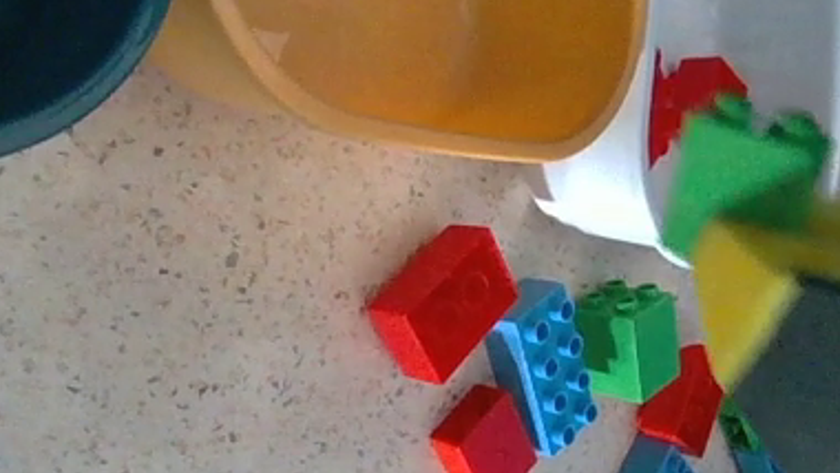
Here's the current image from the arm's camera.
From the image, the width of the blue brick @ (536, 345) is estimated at 1.4 inches.
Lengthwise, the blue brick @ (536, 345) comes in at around 2.7 inches.
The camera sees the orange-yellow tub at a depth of 11.7 inches.
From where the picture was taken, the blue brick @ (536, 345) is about 12.9 inches away.
